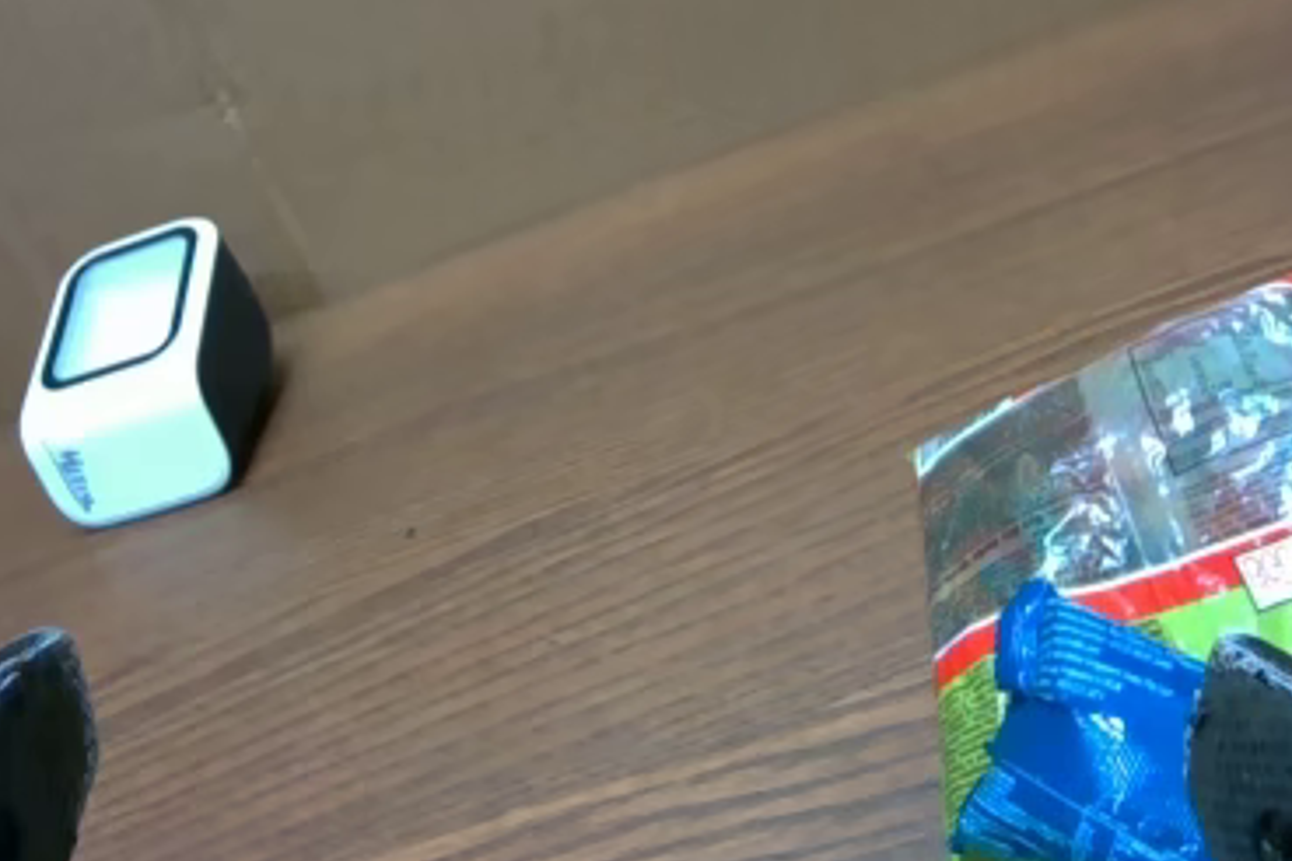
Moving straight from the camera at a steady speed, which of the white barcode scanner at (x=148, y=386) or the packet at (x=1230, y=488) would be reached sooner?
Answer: The packet
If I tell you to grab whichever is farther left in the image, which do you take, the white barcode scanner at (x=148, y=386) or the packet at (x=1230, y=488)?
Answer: The white barcode scanner
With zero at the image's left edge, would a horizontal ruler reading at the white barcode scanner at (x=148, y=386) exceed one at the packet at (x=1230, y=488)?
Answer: No
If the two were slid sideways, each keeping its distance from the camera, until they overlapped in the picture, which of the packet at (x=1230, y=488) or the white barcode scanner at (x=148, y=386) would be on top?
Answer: The packet
